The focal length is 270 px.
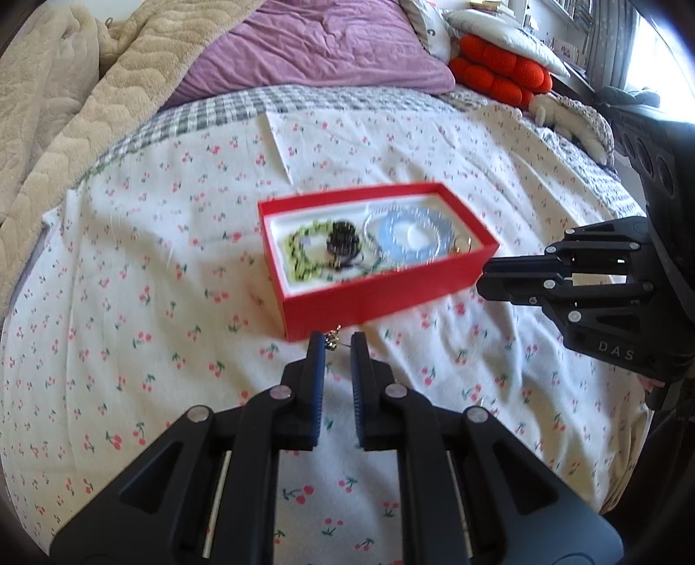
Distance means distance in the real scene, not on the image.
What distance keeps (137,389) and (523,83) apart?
1.151m

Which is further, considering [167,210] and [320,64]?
[320,64]

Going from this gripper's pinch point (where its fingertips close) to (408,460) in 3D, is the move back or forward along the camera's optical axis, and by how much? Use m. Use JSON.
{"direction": "back", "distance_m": 0.079}

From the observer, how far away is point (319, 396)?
0.262 feet

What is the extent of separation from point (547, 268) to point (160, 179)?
38.9 cm

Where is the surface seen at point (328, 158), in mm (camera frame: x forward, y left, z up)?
(321, 9, 147)

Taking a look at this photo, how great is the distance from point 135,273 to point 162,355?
9.0 centimetres

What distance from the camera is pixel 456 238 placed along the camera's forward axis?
214 mm

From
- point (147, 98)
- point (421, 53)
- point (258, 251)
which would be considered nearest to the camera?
point (258, 251)

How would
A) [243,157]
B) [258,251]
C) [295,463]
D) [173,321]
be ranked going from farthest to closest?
[243,157], [258,251], [173,321], [295,463]

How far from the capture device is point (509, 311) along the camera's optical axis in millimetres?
204

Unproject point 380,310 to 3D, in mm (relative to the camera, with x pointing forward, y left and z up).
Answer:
(190, -32, -26)

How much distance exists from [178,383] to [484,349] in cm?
23.5

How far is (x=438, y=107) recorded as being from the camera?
1.517 feet

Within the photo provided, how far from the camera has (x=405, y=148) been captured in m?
0.355

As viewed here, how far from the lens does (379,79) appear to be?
520mm

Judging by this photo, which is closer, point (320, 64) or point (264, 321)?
point (264, 321)

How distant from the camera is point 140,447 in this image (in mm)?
118

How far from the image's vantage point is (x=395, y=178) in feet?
1.012

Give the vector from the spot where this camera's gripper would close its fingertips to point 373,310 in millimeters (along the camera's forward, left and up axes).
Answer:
(56, -27, 9)

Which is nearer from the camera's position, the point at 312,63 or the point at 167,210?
the point at 167,210

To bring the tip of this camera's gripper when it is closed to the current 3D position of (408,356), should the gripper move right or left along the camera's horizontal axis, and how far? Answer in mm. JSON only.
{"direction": "right", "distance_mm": 53}

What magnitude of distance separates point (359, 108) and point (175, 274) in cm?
38.2

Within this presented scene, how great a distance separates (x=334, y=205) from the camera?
0.709ft

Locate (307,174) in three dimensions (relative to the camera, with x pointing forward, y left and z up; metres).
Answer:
(0.304, 0.034, 0.119)

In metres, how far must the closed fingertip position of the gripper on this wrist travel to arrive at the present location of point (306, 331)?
0.050

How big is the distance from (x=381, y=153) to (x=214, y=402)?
0.352 metres
